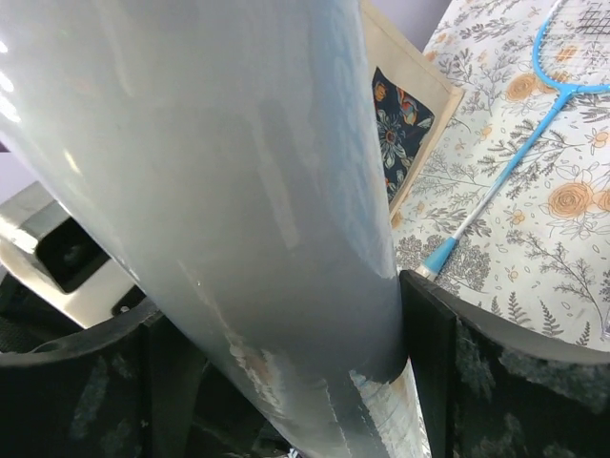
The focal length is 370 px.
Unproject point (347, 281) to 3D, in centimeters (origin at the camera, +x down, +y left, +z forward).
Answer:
(1.2, -1.0, 9.3)

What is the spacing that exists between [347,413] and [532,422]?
2.89 inches

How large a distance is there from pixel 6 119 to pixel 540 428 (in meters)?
0.102

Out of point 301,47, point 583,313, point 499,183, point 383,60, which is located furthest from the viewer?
point 383,60

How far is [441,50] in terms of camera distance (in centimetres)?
63.4

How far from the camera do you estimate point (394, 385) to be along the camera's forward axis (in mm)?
131

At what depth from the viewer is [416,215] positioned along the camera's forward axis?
53.9cm

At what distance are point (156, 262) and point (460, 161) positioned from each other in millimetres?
507

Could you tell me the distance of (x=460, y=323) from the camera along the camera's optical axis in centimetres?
9.1

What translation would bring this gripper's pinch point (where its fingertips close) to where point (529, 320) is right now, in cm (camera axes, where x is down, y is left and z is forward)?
(6.7, -22.1, 21.8)

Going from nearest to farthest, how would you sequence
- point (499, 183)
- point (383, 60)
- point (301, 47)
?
point (301, 47)
point (499, 183)
point (383, 60)

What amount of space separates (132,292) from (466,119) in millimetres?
508

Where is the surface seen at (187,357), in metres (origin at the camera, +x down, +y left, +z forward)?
(0.039, 0.038, 0.115)

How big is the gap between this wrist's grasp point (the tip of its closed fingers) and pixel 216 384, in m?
0.075

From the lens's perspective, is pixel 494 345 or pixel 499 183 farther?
pixel 499 183

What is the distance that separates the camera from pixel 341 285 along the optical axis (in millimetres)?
93

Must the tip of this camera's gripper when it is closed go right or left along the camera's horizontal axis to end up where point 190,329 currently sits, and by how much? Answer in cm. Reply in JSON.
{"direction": "left", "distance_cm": 2.9}

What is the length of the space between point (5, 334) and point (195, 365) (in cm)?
13.5

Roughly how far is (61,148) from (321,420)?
0.358 ft

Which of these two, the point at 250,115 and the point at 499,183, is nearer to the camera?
the point at 250,115

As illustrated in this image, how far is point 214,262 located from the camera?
0.257 feet

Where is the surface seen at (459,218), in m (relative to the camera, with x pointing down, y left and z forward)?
(-0.018, -0.194, 0.478)

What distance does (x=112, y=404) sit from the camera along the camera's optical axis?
0.073m

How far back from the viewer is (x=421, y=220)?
52.7 cm

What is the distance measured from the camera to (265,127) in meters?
0.065

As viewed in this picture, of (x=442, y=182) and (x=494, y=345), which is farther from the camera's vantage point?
(x=442, y=182)

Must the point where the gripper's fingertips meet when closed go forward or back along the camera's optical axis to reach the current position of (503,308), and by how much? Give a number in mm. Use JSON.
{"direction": "forward", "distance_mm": 241}
